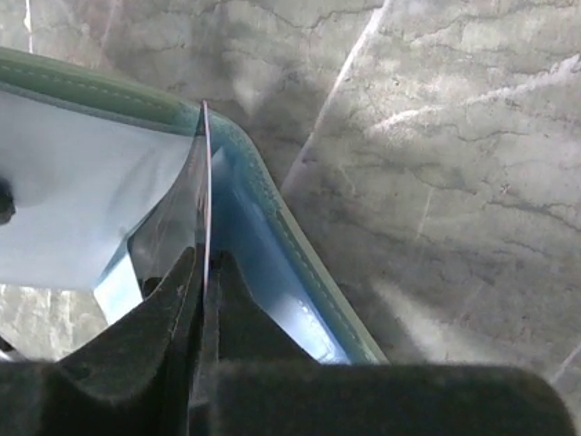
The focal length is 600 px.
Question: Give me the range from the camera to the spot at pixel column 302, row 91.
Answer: Somewhere near 15.0cm.

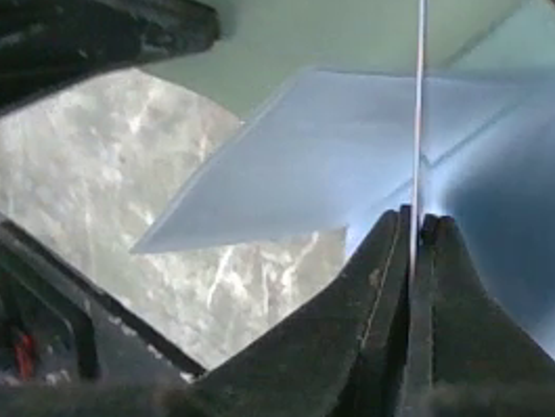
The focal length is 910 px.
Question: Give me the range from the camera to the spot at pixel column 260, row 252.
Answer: Somewhere near 32.1cm.

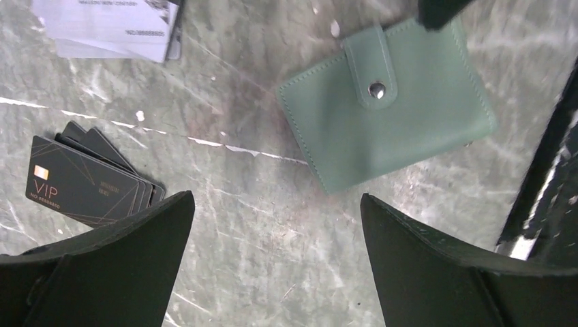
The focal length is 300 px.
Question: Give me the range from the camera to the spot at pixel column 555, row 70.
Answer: Somewhere near 16.4cm.

